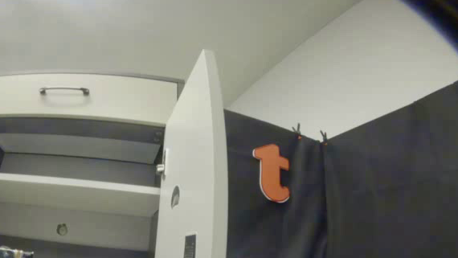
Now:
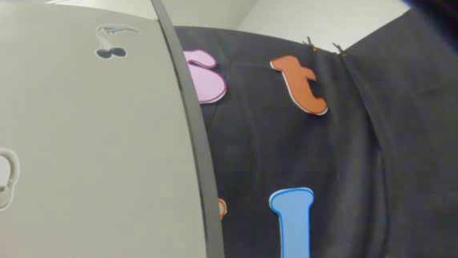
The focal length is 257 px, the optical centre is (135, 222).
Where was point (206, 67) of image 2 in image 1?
hidden
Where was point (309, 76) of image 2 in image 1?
[283, 166]
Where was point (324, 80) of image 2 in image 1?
[296, 170]
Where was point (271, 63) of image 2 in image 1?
[253, 152]
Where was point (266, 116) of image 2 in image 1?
[233, 200]
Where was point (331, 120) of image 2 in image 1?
[289, 207]
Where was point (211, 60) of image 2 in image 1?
hidden
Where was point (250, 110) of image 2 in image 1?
hidden
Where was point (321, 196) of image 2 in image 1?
out of view
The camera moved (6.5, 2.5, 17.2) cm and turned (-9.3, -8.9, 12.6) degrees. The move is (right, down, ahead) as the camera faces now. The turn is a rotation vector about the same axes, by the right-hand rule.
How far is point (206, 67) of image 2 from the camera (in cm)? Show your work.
In image 1: hidden, so can't triangulate
Estimated depth ≈ 61.7 cm
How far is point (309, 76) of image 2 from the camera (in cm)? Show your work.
In image 1: (283, 166)
Lens distortion: too large to triangulate
Estimated depth ≈ 60.3 cm
